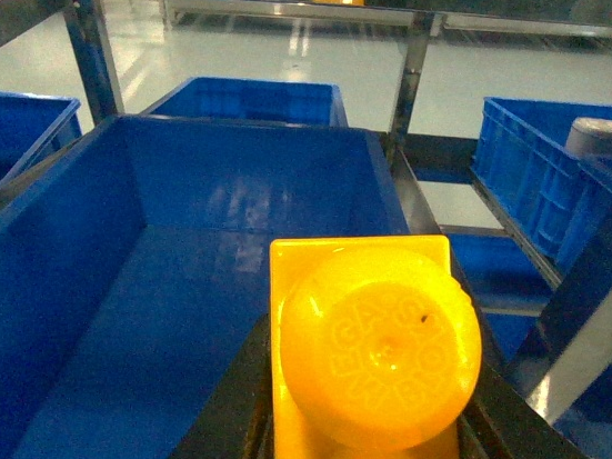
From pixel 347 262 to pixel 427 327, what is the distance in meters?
0.016

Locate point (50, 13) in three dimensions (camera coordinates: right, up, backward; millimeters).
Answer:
(-455, 385, -798)

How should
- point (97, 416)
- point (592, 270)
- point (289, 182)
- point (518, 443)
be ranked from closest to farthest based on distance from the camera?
point (518, 443) < point (592, 270) < point (97, 416) < point (289, 182)

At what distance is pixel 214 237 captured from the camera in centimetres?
66.1

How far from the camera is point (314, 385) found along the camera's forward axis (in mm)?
65

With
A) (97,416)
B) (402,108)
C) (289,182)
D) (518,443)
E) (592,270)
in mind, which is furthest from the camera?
(402,108)

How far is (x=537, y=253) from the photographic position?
0.723 m

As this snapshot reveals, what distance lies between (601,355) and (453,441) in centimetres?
29.3

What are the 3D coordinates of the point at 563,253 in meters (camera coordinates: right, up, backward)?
(0.373, -0.036, -0.647)

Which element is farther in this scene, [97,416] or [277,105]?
[277,105]

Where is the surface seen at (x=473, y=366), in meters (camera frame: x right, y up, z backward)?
(0.024, -0.020, -0.064)

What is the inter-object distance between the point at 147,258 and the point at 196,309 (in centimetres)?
12.5

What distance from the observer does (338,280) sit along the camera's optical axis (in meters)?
0.067

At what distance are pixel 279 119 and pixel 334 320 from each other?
97.5 cm

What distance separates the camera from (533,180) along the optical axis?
0.744 metres

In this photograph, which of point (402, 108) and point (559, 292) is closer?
point (559, 292)

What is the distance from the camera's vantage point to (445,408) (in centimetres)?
6.2

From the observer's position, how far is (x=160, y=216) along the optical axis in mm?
668

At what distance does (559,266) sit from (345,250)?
698 mm

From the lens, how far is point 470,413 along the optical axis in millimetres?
68

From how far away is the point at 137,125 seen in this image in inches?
23.73

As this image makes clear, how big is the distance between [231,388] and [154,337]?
473mm

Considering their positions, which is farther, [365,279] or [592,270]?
[592,270]
